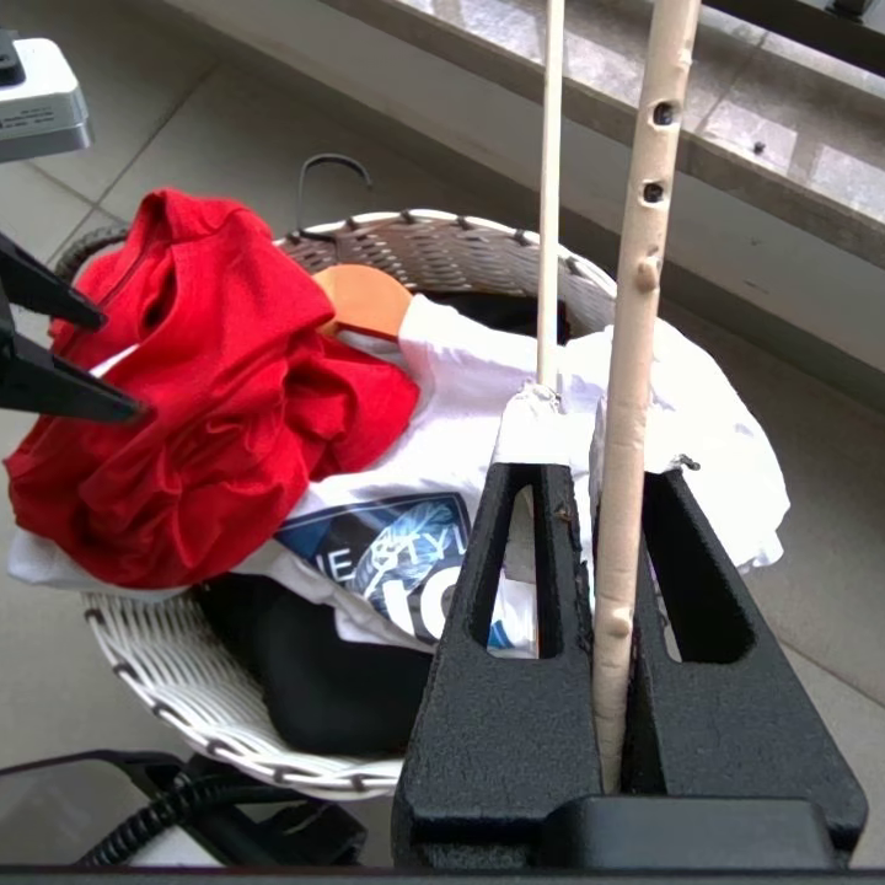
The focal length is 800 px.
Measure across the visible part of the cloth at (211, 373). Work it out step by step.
Physical span ≈ 20.7 cm
Endpoints: (39, 535), (311, 281)
Span in the image = √((311 - 39)² + (535 - 281)²) = 372 px
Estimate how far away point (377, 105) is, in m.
0.839
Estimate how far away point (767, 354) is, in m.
0.789
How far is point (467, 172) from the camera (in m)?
0.853
